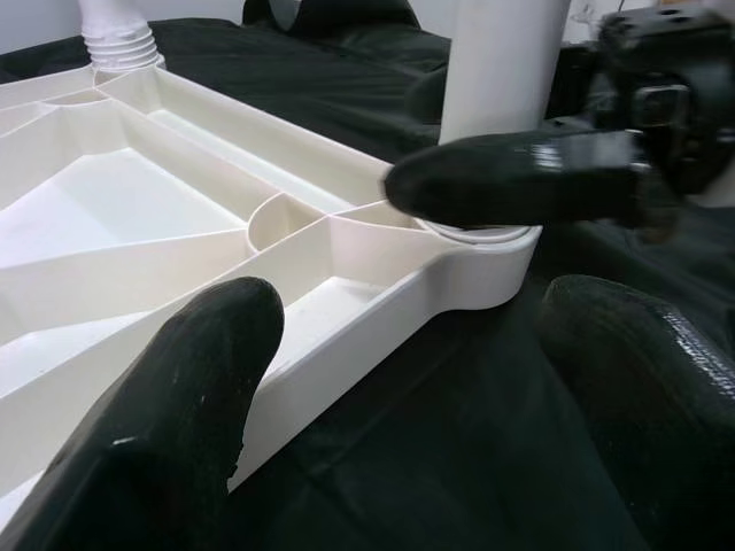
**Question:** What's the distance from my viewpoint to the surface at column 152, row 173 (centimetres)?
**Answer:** That's 27.7 centimetres.

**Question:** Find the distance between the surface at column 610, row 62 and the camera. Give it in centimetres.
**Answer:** It's about 13.7 centimetres away.

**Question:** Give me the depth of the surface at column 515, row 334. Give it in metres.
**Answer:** Roughly 0.195 metres from the viewpoint.

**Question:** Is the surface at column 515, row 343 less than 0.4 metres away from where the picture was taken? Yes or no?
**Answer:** yes

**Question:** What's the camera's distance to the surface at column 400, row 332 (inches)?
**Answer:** About 6.7 inches.

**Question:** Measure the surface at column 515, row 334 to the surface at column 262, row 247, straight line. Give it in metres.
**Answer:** Roughly 0.111 metres.

